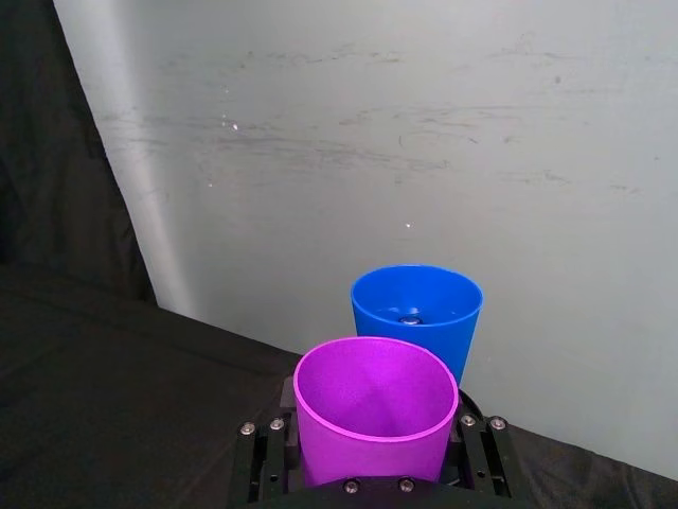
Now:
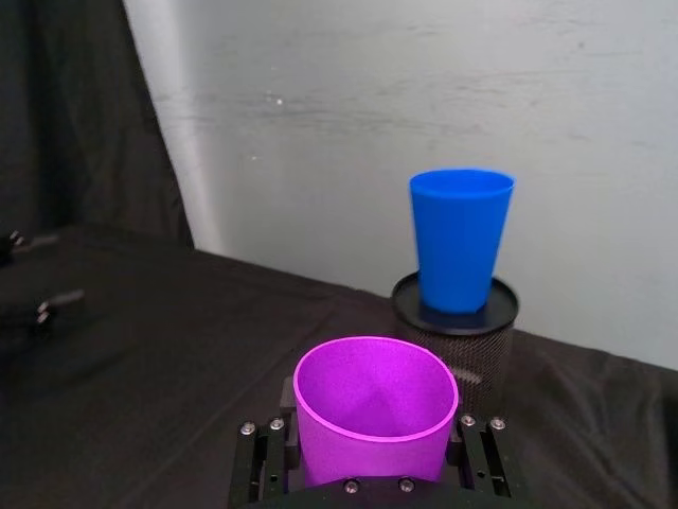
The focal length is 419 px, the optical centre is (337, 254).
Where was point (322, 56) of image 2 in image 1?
[279, 81]
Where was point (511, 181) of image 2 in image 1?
[479, 296]
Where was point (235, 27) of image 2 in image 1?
[185, 45]
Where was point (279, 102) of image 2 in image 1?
[234, 127]
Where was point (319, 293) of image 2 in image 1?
[268, 365]
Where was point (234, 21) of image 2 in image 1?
[184, 39]
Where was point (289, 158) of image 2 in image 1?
[248, 187]
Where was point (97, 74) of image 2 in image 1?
[29, 96]
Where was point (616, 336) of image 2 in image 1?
[595, 385]
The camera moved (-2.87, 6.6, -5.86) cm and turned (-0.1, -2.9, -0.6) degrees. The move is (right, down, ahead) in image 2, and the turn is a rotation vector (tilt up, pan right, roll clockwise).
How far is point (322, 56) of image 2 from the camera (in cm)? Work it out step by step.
Match in image 1: (279, 81)
Lens distortion: small
Corrected for the turn = (279, 81) rotated by (0.1, 2.9, 0.6) degrees = (302, 81)
Parallax in y = 81 - 56 = 25 px
Pixels from centre = 81 - 254 = -173 px
Depth = (focal length × move down - pixels from centre × move ahead) / parallax = (419 × 6.6 - (-173) × (-5.86)) / 25 = (2765.4 - 1013.78) / 25 = 1751.62 / 25 = 70.1 cm
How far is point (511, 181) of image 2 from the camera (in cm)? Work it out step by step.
Match in image 1: (479, 296)
Lens distortion: small
Corrected for the turn = (479, 296) rotated by (0.1, 2.9, 0.6) degrees = (503, 298)
Parallax in y = 298 - 181 = 117 px
Pixels from centre = 298 - 254 = 44 px
Depth = (focal length × move down - pixels from centre × move ahead) / parallax = (419 × 6.6 - 44 × (-5.86)) / 117 = (2765.4 - (-257.84)) / 117 = 3023.24 / 117 = 25.8 cm
